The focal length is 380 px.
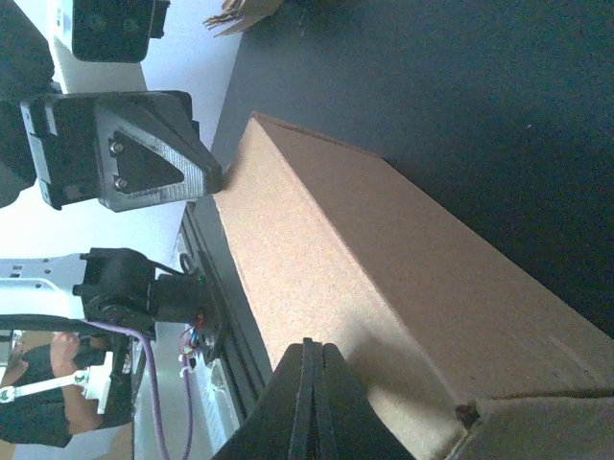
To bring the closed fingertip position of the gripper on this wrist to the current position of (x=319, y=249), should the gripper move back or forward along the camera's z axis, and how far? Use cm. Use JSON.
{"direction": "forward", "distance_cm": 2.1}

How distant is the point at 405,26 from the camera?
0.806 ft

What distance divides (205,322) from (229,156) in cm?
24.4

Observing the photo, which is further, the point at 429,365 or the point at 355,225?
the point at 355,225

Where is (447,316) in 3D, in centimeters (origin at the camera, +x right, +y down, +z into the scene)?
(3.6, 2.1, 9.3)

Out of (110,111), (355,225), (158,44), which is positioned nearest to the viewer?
(355,225)

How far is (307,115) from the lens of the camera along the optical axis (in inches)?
13.88

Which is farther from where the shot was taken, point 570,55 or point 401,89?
point 401,89

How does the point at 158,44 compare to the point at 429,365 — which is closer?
the point at 429,365

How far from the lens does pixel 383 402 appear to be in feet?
0.275

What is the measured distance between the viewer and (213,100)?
720mm

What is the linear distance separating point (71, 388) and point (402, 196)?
152.4cm

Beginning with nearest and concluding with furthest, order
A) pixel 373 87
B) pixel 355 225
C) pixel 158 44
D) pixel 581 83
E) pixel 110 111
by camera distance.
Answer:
1. pixel 355 225
2. pixel 581 83
3. pixel 110 111
4. pixel 373 87
5. pixel 158 44

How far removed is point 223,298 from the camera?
0.469m

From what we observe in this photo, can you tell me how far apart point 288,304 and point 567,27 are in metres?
0.159

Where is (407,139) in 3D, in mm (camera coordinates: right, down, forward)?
(63, -55, 226)

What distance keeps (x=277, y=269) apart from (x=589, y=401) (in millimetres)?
94

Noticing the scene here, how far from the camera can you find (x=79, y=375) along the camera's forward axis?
131.5 centimetres

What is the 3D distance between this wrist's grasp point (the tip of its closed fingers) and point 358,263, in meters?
0.028

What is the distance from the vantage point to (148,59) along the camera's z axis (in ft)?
2.143

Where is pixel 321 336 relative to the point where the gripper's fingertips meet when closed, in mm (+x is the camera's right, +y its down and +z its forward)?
(3, -3, 13)

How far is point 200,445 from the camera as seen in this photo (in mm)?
445

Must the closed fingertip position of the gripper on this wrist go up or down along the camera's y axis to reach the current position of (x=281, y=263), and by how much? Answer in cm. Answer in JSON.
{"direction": "up", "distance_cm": 2.2}

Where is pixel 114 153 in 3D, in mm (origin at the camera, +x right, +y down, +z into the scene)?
(-107, -44, 211)

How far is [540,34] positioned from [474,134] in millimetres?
48

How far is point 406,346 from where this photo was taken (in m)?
0.081

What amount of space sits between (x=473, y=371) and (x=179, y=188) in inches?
6.74
